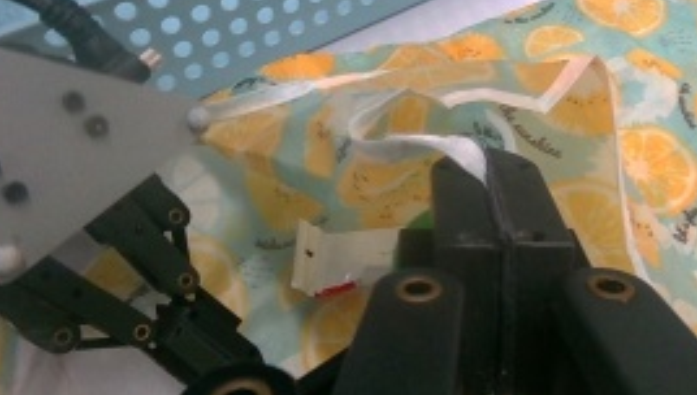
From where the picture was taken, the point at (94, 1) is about 250 millimetres away.
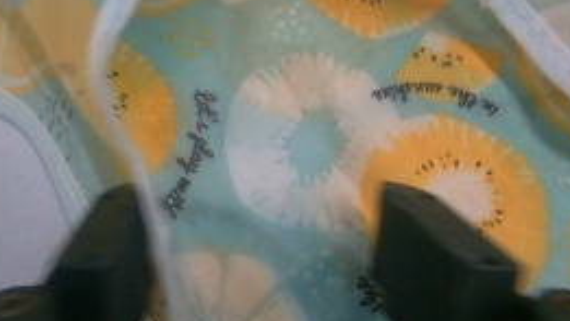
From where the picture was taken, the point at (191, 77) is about 119 millimetres away.
